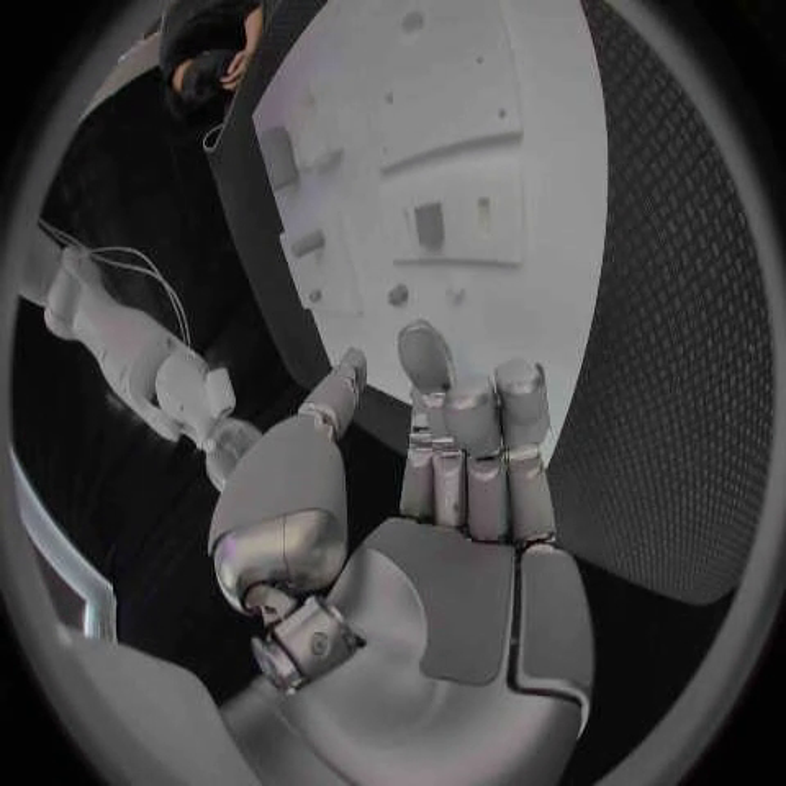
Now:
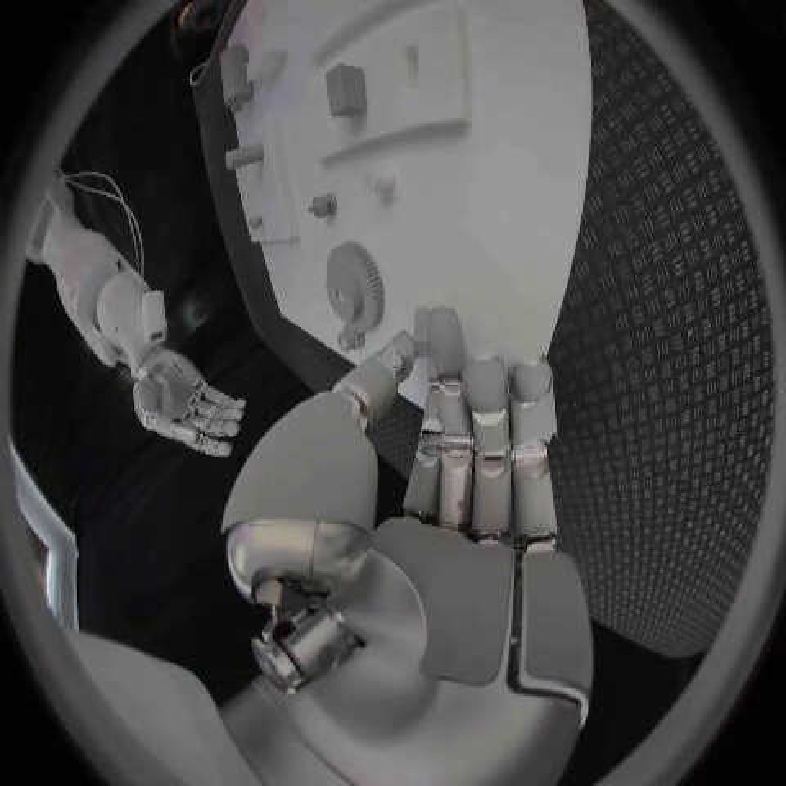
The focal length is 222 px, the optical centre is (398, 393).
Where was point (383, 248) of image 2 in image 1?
[454, 333]
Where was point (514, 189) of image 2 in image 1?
[551, 305]
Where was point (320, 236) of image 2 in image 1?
[388, 315]
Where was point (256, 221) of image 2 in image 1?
[314, 295]
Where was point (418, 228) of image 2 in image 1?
[483, 323]
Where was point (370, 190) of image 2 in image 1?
[443, 292]
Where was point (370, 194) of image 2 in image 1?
[443, 294]
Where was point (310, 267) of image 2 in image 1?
[374, 336]
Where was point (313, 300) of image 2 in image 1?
[375, 361]
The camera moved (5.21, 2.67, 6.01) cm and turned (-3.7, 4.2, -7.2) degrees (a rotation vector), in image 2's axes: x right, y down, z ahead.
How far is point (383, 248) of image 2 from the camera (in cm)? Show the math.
Match in image 1: (454, 333)
Lens distortion: too large to triangulate
Depth ≈ 13.7 cm
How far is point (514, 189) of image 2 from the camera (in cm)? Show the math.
Match in image 1: (551, 305)
Lens distortion: too large to triangulate
Depth ≈ 7.3 cm
